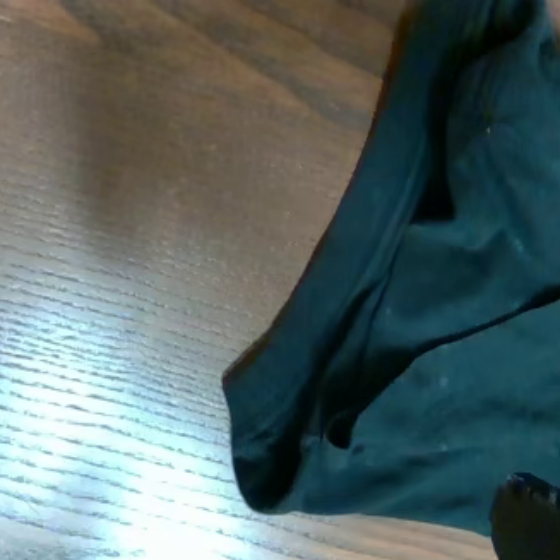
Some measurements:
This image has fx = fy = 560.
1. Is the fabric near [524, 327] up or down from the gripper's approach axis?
down
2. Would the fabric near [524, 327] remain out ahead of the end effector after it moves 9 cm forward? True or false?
true
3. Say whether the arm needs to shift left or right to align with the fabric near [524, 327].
right
